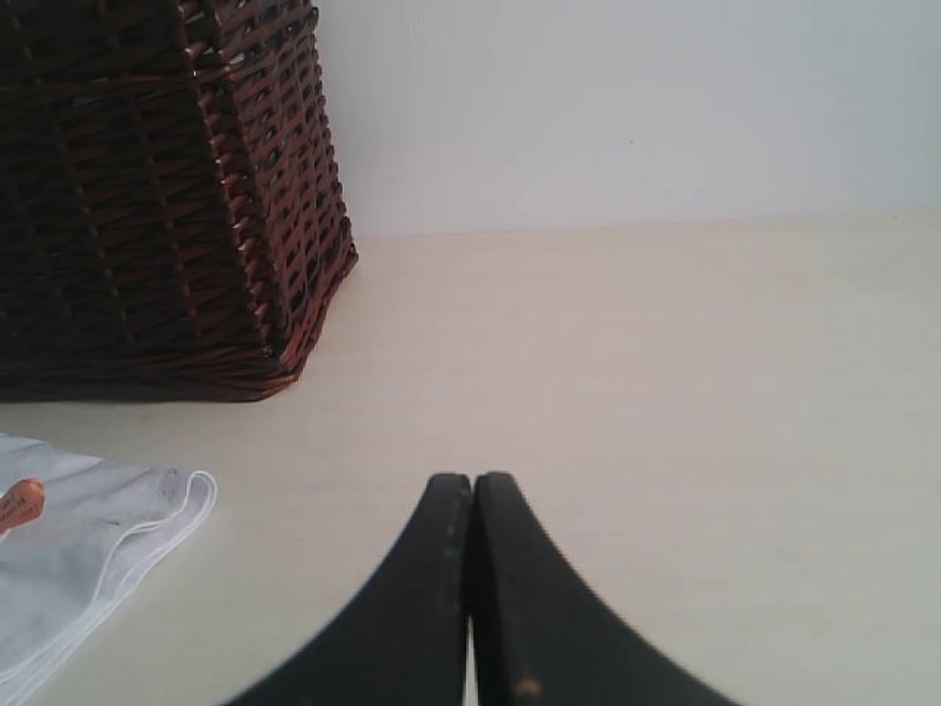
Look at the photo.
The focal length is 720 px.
With respect to the gripper, is the basket near (147, 206) located on the left or on the right?
=> Left, I think.
How much approach distance remains between the fingertips and the basket near (147, 206)?
=> It's 31.8 cm.
